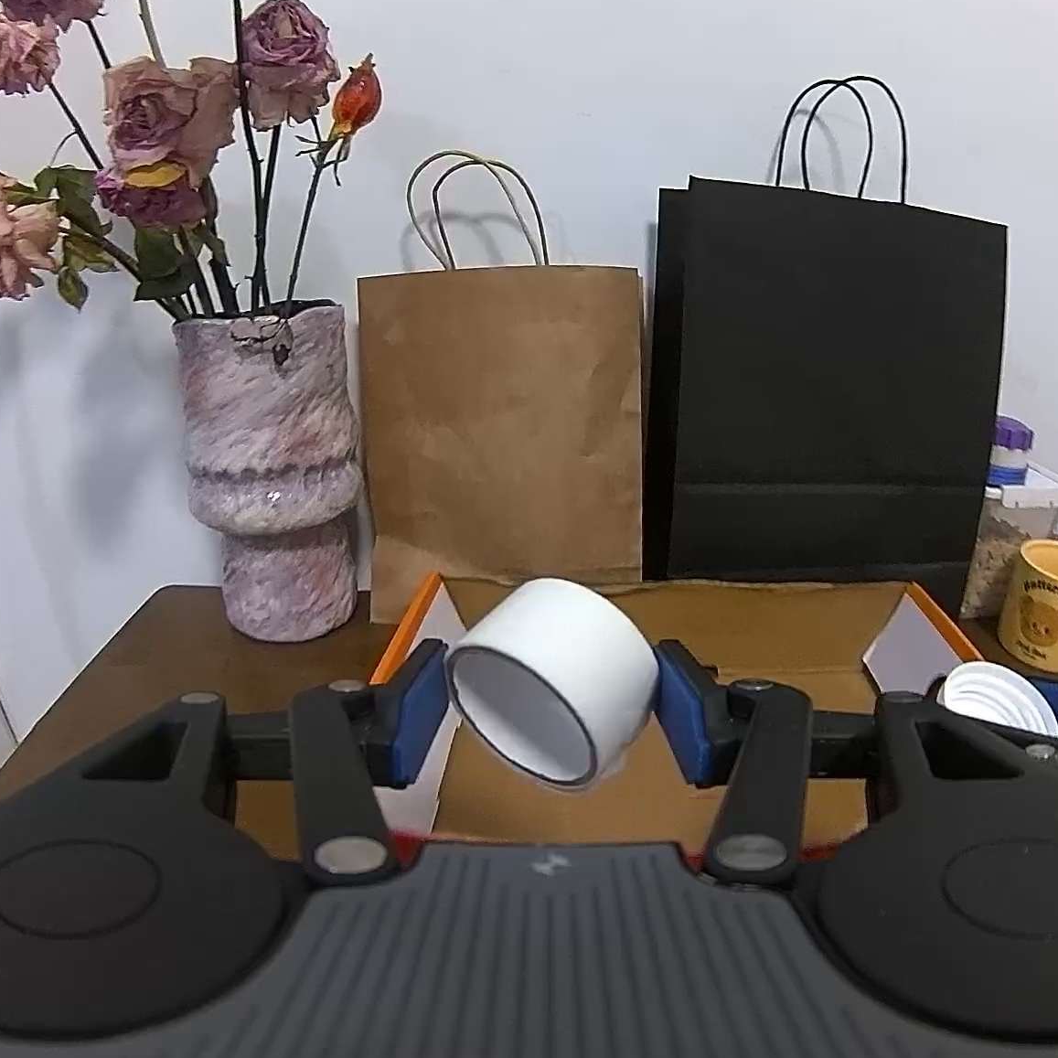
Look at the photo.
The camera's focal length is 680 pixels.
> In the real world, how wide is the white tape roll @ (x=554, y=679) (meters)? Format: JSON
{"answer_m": 0.040}
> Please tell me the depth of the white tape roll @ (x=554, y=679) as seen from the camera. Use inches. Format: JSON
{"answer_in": 4.9}
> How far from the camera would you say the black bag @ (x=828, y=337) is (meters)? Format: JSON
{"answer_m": 0.420}
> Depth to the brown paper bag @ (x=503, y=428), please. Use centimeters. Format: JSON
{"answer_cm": 47.7}
